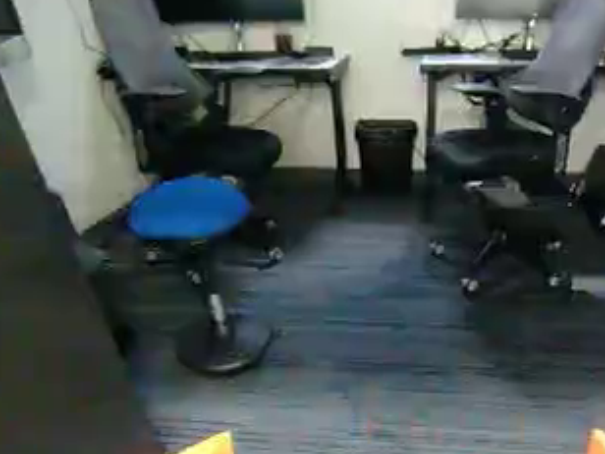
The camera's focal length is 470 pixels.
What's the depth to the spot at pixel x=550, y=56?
184.0 centimeters
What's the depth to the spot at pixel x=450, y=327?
164.1 centimeters
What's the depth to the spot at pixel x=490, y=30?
271.6 centimeters
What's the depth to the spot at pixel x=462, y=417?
123.1 centimeters
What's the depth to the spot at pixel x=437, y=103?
295.7 centimeters
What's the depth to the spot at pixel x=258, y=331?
165.2 centimeters
